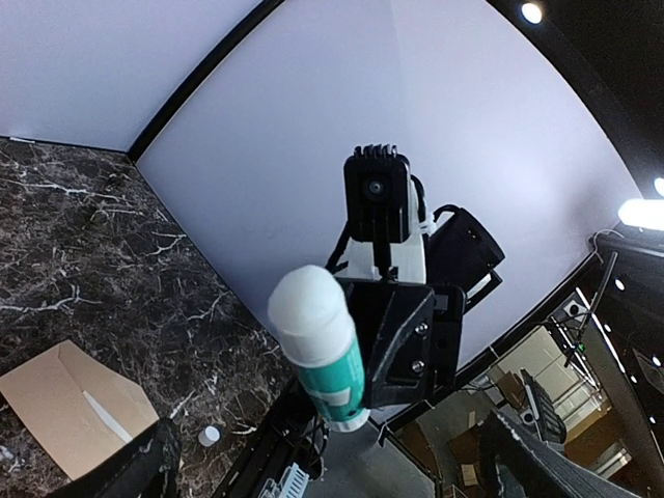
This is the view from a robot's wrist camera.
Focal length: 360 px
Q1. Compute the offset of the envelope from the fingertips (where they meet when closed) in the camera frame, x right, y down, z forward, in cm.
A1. (-28.1, 13.1, 22.4)

